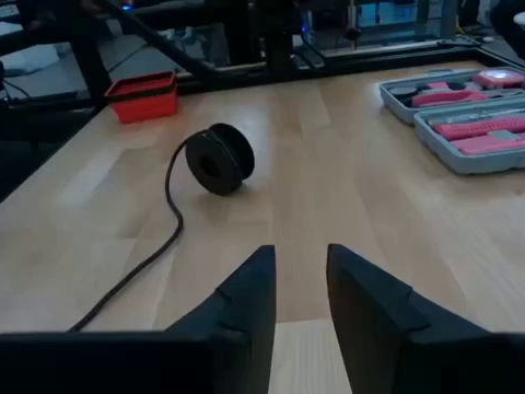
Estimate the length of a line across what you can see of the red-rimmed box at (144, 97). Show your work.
Real span ≈ 11.2 cm
Opposite edges: (109, 104), (176, 91)
Span in the image = √((176 − 109)² + (104 − 91)²) = 68 px
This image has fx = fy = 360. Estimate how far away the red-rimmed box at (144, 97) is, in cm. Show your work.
Depth = focal length × real span ÷ span in the image = 360 × 11.2 ÷ 68 = 59.3 cm
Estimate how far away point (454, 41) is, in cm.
73.5
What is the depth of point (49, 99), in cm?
75.6
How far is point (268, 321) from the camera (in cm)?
8.0
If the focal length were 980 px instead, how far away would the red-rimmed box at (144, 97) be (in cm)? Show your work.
Depth = focal length × real span ÷ span in the image = 980 × 11.2 ÷ 68 = 161.4 cm
